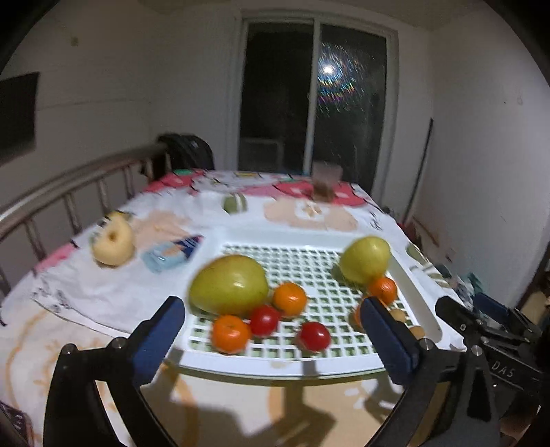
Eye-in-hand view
What's the distance to the white tray at (304, 258) from the camera position in meters? Just the number.
=> 0.328
Do you know how wide the large green fruit at (232, 284) is in meters? Just the number.
=> 0.075
How far away does the large green fruit at (232, 284) sit from the point where this was shot in meters? Just the number.
=> 0.188
How much distance lies between the large green fruit at (232, 284) and the white tray at (304, 258), point to point in meters? Just the number.
=> 0.166
